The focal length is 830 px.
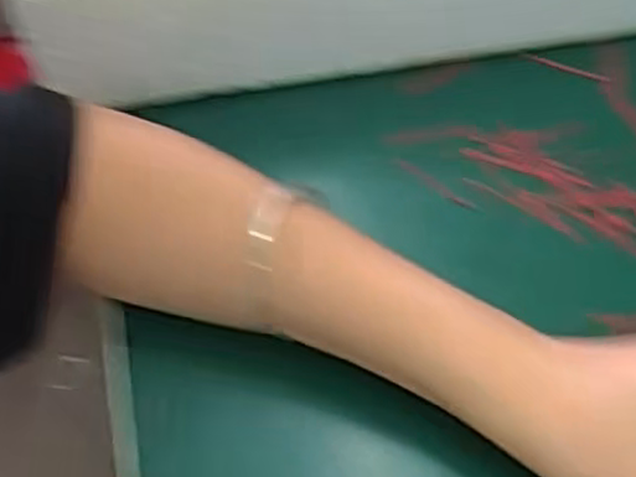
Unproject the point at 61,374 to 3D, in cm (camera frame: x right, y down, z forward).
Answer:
(-33.3, 17.5, 118.3)

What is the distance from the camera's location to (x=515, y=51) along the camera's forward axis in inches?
16.96

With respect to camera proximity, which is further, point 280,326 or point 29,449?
point 29,449

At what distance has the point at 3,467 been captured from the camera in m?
1.18

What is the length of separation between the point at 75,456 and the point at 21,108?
0.94 m

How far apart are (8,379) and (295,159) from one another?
905 mm

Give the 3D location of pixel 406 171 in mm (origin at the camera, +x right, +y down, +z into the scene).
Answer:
(42, -32, 392)

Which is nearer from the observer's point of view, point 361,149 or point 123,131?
point 123,131

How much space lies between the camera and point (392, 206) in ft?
1.25

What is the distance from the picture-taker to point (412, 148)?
0.40m

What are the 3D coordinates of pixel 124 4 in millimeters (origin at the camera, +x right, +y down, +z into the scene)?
(-86, -106, 376)

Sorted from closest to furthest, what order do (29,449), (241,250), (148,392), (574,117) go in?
(241,250)
(148,392)
(574,117)
(29,449)

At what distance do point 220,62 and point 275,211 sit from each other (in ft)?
0.41

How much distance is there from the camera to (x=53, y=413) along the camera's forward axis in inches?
46.80

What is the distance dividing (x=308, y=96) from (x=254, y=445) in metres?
0.18

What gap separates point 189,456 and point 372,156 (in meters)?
0.16

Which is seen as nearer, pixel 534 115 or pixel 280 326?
pixel 280 326

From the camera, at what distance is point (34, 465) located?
1184 millimetres

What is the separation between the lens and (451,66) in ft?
1.41

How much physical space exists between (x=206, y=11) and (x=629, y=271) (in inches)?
8.83

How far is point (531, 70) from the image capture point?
424mm

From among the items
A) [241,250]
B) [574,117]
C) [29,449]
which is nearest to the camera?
[241,250]

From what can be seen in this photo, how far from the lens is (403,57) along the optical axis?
0.42 m
